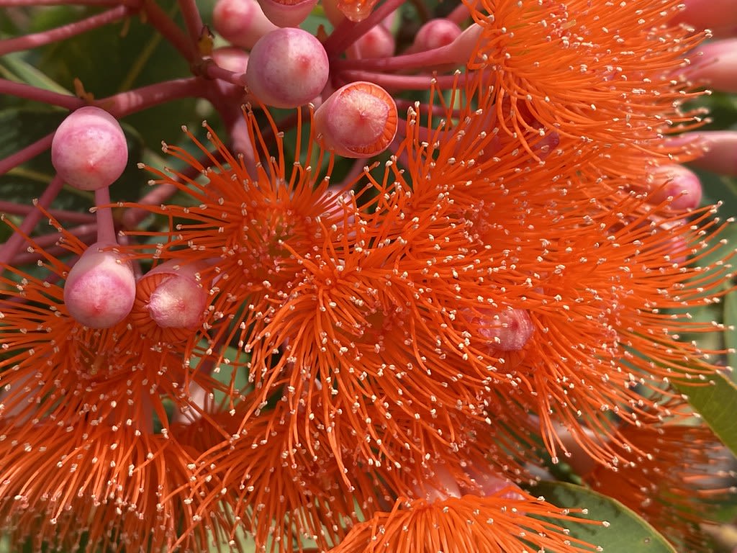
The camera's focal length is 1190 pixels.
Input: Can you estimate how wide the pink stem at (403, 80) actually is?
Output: 2 millimeters
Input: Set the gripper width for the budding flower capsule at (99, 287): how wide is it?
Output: 10 millimeters
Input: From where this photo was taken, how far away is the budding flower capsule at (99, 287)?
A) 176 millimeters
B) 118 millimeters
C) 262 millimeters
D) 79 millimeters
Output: A)
